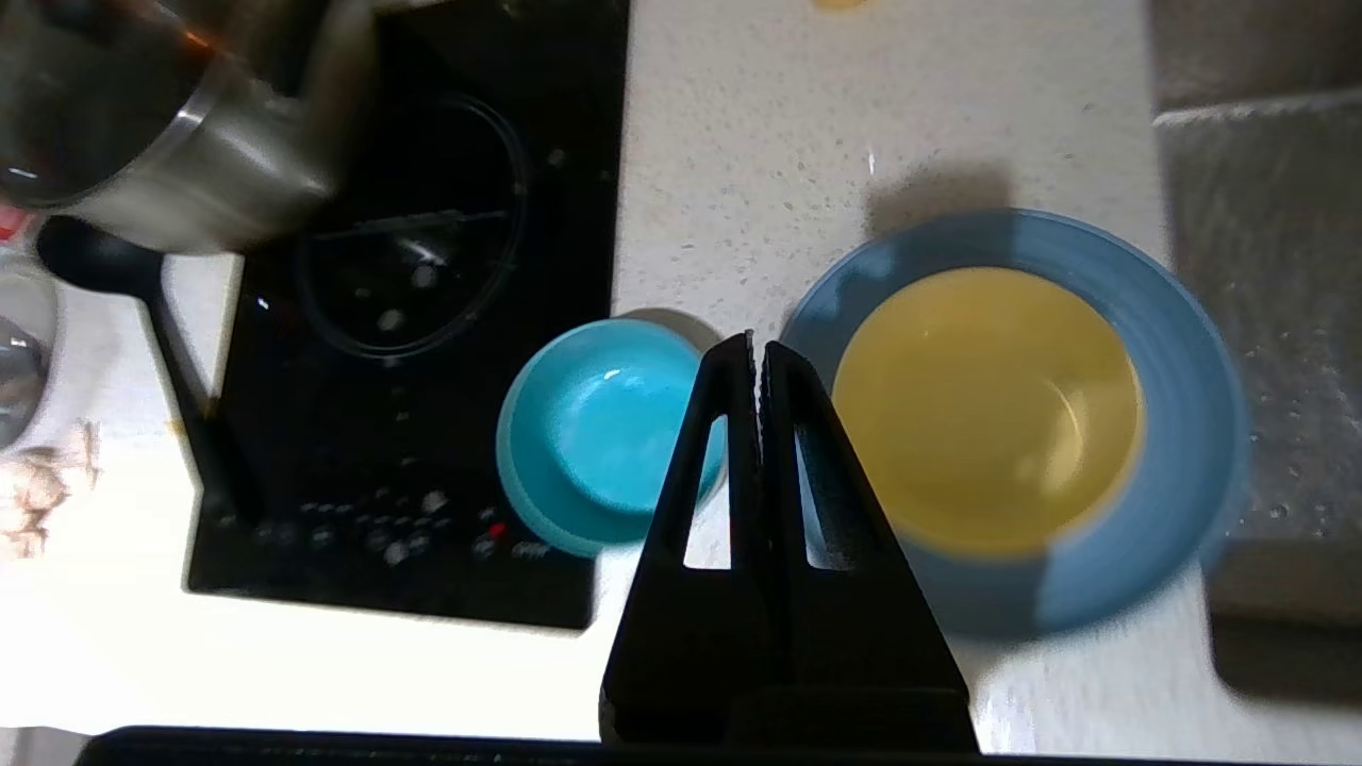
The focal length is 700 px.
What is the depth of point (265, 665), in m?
0.433
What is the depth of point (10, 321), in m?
0.538
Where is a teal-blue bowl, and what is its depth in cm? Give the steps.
Position in the image: (597, 427)
Edge pixels: (550, 544), (623, 319)
Apparent size = sqrt((623 - 550)^2 + (544 - 319)^2) = 237 px
Actual size ≈ 11.9 cm
Distance from the camera = focal length * actual size / apparent size = 700 * 11.9 / 237 = 35.1 cm
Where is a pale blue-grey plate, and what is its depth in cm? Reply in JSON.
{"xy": [1181, 352], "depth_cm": 30.3}
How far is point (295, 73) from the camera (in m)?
0.368
